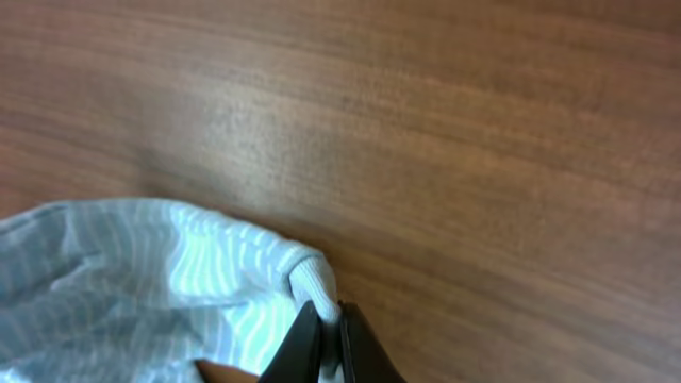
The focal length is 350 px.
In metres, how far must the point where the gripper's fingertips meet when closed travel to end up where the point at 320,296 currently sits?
0.007

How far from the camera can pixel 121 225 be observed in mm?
188

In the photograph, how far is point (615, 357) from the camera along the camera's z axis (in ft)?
0.470

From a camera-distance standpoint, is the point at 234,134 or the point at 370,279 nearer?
the point at 370,279

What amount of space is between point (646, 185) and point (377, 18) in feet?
0.469

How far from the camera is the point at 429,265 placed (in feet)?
0.542

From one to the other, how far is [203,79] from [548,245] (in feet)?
0.663

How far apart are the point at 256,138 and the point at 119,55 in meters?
0.117

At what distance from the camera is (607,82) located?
0.486 feet

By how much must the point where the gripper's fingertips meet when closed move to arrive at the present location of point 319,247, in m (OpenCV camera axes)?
(-0.009, -0.005, 0.086)

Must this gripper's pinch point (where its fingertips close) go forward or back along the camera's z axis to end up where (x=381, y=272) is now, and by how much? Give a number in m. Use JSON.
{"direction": "forward", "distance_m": 0.077}

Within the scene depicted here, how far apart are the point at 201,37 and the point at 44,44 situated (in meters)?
0.132

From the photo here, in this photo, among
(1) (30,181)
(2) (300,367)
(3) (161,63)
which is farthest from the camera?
(1) (30,181)

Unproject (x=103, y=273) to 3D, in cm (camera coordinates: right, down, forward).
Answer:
(-13.0, 4.7, 19.0)

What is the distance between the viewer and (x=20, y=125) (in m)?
0.245

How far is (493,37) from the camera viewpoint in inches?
6.35

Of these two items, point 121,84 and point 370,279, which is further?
point 121,84

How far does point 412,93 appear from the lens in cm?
17.1

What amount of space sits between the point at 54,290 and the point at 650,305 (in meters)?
0.273

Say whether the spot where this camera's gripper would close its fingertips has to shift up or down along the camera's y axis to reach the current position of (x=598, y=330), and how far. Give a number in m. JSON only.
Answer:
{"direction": "down", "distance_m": 0.025}

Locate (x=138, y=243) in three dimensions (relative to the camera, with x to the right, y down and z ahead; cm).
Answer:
(-11.1, 3.0, 19.2)

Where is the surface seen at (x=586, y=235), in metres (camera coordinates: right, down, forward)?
(0.108, 0.020, 0.148)

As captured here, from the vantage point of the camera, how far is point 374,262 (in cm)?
17.3

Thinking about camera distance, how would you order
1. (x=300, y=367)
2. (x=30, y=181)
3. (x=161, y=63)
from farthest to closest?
1. (x=30, y=181)
2. (x=161, y=63)
3. (x=300, y=367)

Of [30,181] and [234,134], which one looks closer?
[234,134]

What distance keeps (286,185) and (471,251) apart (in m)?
0.099

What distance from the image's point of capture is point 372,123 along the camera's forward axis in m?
0.175
